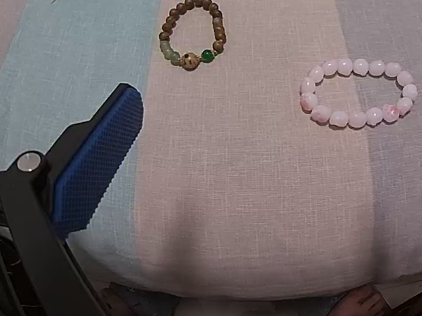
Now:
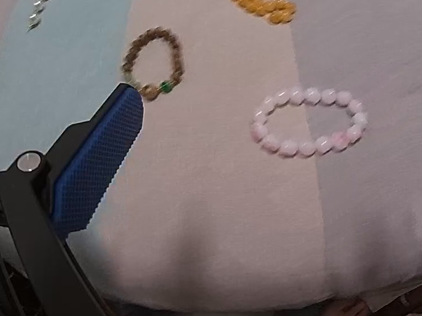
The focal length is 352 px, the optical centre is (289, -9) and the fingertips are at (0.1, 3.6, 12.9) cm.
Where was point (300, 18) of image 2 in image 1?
out of view
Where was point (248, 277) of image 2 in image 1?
[290, 259]
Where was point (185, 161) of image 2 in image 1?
[228, 133]
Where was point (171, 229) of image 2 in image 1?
[209, 206]
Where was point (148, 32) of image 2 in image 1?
[187, 0]
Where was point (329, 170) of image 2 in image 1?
[380, 143]
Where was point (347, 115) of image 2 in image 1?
[397, 87]
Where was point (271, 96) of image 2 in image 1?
[319, 66]
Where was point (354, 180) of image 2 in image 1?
[404, 154]
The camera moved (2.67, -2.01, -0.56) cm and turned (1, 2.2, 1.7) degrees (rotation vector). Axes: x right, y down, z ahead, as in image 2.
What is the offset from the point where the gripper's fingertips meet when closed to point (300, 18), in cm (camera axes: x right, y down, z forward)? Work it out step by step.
Same point in image 1: out of view, so can't triangulate
Depth: about 31.6 cm
Right of the camera = (x - centre x) * depth / focal length = (300 - 289) * 31.6 / 352 = 1.0 cm
Down from the camera = (y - centre y) * depth / focal length = (18 - (-9)) * 31.6 / 352 = 2.4 cm
From the fingertips = (right, down, depth) - fingertips = (1.0, 2.4, 31.6) - (0.1, 3.6, 12.9) = (0.9, -1.2, 18.7) cm
Is that point where the fingertips would close? no
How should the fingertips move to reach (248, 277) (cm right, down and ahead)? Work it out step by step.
Same point in image 1: (290, 259)
Lens distortion: too large to triangulate
Depth: about 15.8 cm
Right of the camera: about -2.4 cm
Down from the camera: about 17.2 cm
From the fingertips = (right, down, depth) - fingertips = (-2.4, 17.2, 15.8) - (0.1, 3.6, 12.9) = (-2.5, 13.6, 2.9) cm
Is that point where the fingertips would close? no
